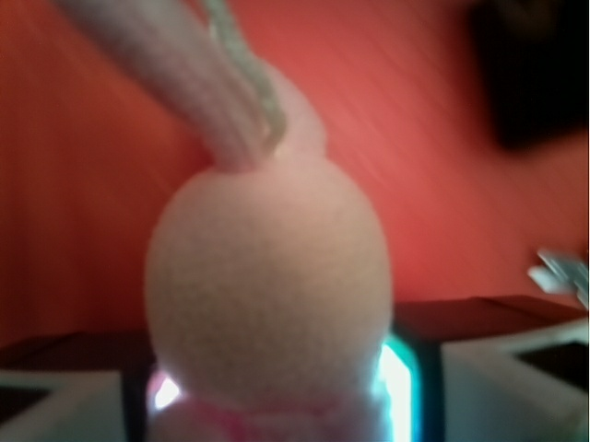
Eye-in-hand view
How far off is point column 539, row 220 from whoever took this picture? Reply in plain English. The z-distance from the camera to point column 539, row 220 is 3.7 inches.
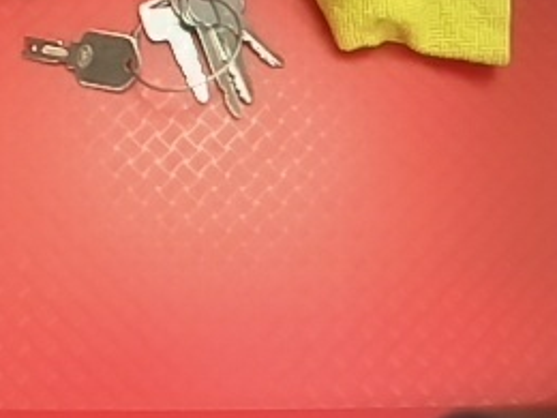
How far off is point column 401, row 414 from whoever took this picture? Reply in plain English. The z-distance from the camera to point column 401, row 414 is 11.9 inches.
